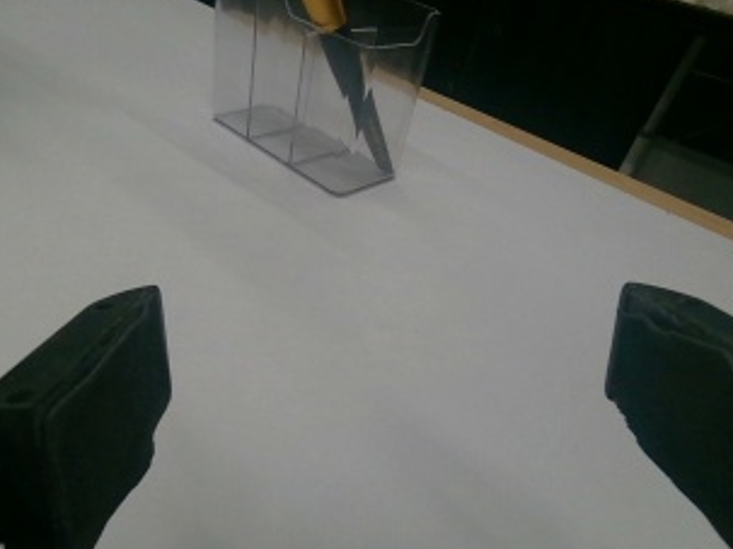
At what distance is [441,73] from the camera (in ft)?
5.570

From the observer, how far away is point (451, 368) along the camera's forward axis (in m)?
0.217

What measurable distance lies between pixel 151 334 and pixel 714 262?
14.50 inches

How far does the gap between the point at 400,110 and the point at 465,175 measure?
8.6 centimetres

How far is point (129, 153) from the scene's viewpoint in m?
0.299

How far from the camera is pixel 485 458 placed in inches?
7.29

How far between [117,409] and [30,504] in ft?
0.054

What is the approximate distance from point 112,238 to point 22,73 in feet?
0.690

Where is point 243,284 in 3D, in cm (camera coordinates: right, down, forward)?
(-5.5, 0.4, 23.0)

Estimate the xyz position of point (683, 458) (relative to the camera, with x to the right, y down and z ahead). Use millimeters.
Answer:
(46, 27, 78)

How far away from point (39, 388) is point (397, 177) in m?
0.302

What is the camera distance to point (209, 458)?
0.528 feet

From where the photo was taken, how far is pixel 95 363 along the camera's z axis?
0.068 meters

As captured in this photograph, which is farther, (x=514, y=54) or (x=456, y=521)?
(x=514, y=54)

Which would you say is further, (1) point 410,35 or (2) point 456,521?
(1) point 410,35

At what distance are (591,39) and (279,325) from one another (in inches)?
65.19

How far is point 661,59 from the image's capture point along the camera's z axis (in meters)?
1.461

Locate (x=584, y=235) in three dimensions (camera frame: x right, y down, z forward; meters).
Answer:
(0.137, -0.024, 0.338)

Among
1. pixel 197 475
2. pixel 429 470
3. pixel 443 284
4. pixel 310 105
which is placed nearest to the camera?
pixel 197 475

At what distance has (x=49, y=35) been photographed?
0.420m

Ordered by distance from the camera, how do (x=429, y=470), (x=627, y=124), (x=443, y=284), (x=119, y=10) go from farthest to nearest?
(x=627, y=124)
(x=119, y=10)
(x=443, y=284)
(x=429, y=470)

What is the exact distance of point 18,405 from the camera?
5.7 centimetres

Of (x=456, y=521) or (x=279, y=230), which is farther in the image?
(x=279, y=230)
